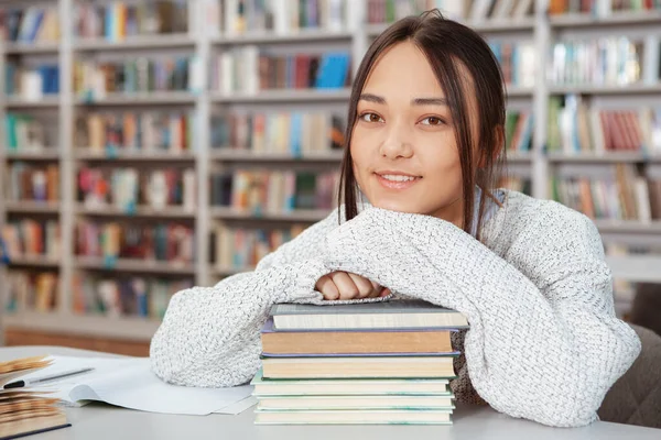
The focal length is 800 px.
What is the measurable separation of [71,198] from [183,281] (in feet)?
3.02

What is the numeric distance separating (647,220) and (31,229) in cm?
383

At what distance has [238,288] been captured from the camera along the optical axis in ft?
3.32

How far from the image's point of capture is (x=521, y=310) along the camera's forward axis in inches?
35.6

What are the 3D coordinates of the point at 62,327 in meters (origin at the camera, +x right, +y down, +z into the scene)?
(-1.75, 0.70, 5.25)

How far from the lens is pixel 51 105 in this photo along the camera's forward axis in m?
5.45

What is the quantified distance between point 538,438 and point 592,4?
12.1 feet

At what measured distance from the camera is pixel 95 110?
5.50 metres

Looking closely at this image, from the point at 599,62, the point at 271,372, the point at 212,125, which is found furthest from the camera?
the point at 212,125

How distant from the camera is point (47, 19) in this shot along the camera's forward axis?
5281 millimetres

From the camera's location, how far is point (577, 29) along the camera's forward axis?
14.4ft

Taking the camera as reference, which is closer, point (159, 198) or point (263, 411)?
point (263, 411)

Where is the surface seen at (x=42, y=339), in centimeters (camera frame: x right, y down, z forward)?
(-182, 76, 510)

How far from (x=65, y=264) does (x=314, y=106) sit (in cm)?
194

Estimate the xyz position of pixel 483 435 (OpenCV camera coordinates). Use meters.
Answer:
(0.16, 0.23, 0.85)

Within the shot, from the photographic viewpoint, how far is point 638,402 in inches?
48.9

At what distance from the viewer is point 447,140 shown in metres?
1.05

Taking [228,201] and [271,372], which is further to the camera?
[228,201]

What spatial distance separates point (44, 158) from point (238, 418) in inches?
201

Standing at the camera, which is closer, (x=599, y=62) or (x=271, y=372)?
(x=271, y=372)

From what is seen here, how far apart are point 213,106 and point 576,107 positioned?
84.8 inches

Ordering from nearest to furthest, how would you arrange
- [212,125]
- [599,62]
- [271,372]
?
[271,372] → [599,62] → [212,125]

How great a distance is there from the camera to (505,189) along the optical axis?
1.27 metres
